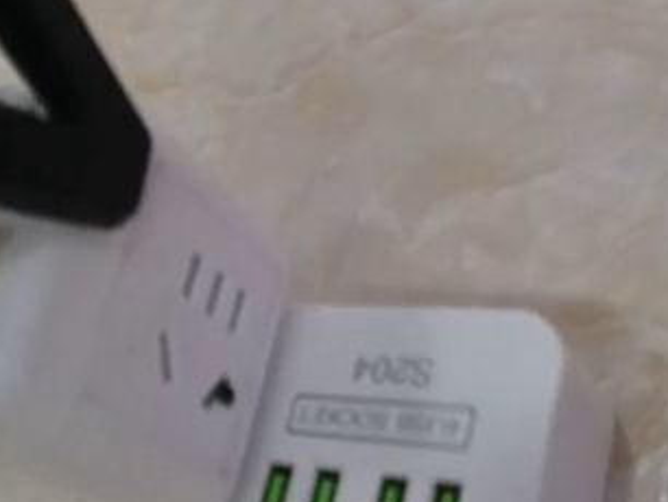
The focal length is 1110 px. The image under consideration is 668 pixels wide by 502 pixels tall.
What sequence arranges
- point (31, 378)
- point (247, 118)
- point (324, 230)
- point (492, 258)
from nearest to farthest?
1. point (31, 378)
2. point (492, 258)
3. point (324, 230)
4. point (247, 118)

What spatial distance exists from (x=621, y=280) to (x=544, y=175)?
0.031 metres

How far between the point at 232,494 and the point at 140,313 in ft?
0.127

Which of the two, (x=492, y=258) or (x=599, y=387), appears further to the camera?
(x=492, y=258)

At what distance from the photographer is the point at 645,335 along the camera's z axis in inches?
7.78

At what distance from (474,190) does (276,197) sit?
0.164 ft

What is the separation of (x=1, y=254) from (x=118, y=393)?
2.5cm

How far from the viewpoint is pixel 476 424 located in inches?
6.62

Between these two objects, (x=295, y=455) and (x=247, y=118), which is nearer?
(x=295, y=455)

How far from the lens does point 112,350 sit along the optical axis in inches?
5.99

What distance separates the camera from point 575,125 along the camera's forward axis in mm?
227

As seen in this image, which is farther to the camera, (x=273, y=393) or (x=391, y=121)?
(x=391, y=121)

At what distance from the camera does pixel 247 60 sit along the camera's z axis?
0.285 meters

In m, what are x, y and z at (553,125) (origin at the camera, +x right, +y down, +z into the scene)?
(0.045, -0.026, 0.229)

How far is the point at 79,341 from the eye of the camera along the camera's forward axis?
14.7 centimetres

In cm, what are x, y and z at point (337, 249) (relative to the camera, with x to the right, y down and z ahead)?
(0.1, 0.0, 24.1)

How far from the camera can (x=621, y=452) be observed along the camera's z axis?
18.9 cm

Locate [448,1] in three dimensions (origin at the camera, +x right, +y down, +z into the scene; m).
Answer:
(0.027, -0.059, 0.261)

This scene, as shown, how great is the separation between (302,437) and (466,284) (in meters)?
0.058

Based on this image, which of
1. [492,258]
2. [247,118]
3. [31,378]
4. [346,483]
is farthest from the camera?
[247,118]

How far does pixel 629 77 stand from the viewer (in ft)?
0.741

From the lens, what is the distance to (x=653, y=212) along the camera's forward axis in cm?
20.8
